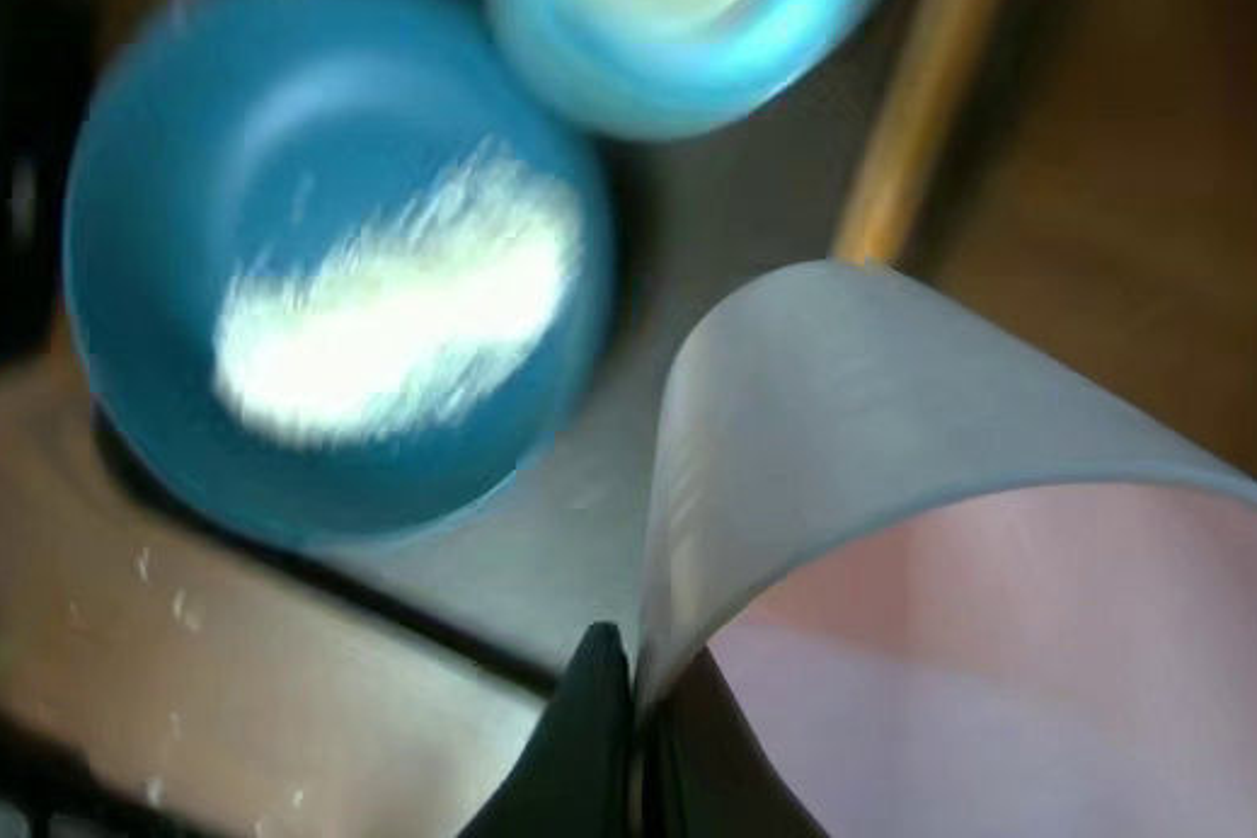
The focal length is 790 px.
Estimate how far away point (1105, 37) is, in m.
0.279
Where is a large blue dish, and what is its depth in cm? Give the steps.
Pixel: (289, 102)
Edges: (67, 273), (609, 252)
Span in pixels = √((609 - 67)² + (273 - 252)²) = 542 px
Physical span ≈ 20.8 cm
Depth = focal length · physical span / span in pixels = 790 · 20.8 / 542 = 30.3 cm
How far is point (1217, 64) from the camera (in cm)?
27.4
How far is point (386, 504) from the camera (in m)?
0.321
